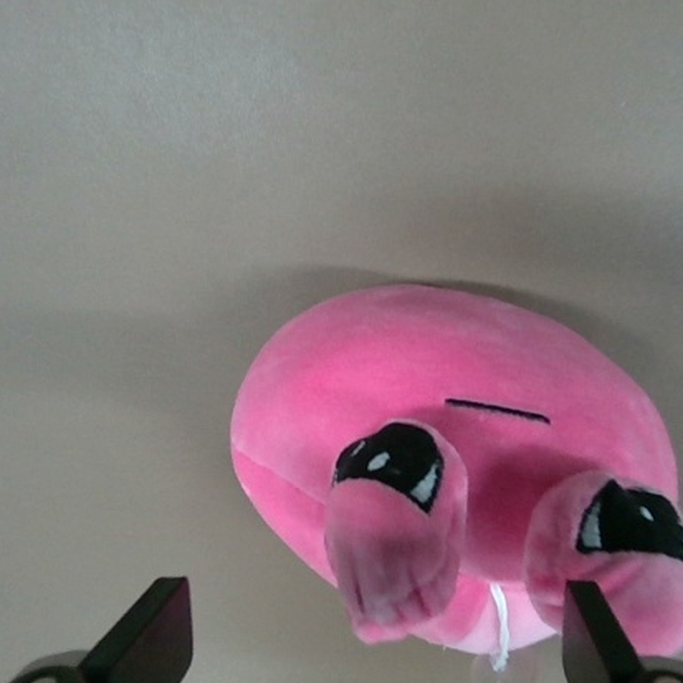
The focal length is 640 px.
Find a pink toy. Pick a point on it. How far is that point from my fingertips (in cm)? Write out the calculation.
Where the fingertips would meet: at (376, 618), depth ≈ 16.4 cm
Pink toy: at (453, 458), depth ≈ 18.3 cm
Forward = object depth − fingertip depth = 18.3 − 16.4 = 1.9 cm
Right of the fingertips ≈ 2.1 cm
Down from the fingertips ≈ -3.9 cm
Total distance = √(forward² + right² + down²) = √(1.9² + 2.1² + (-3.9)²) = 4.8 cm
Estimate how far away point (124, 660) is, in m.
0.117
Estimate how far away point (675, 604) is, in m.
0.164
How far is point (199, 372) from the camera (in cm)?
33.9
